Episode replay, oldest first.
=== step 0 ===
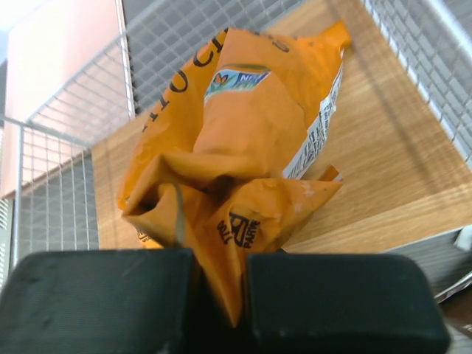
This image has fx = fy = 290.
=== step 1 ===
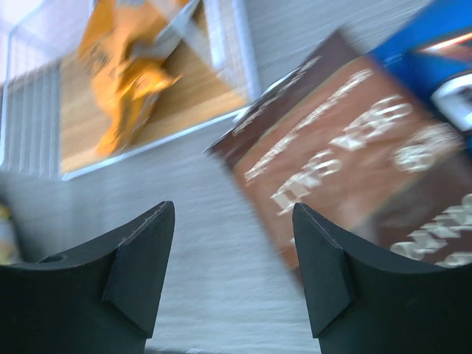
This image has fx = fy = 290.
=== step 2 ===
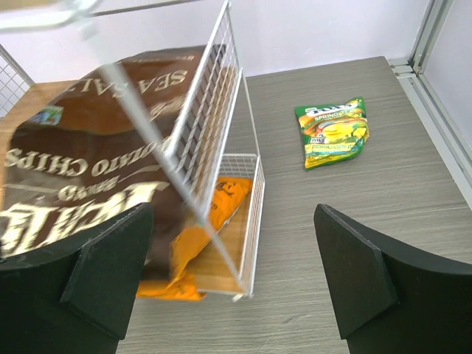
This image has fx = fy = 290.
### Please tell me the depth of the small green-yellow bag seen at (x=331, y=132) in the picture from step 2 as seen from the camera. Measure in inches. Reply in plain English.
20.4 inches from the camera.

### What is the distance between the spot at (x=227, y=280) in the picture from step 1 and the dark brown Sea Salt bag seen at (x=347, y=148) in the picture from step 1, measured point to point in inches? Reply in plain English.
Somewhere around 6.6 inches.

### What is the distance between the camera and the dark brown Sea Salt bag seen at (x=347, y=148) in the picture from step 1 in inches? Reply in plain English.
Depth: 8.3 inches.

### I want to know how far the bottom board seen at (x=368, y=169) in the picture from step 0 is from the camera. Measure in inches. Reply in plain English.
Approximately 6.8 inches.

